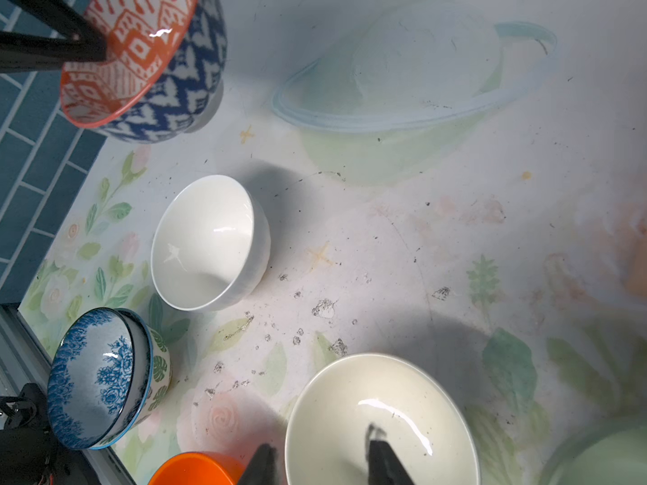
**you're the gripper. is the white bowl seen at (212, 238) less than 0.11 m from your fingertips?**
no

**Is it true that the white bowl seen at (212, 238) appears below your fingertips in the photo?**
no

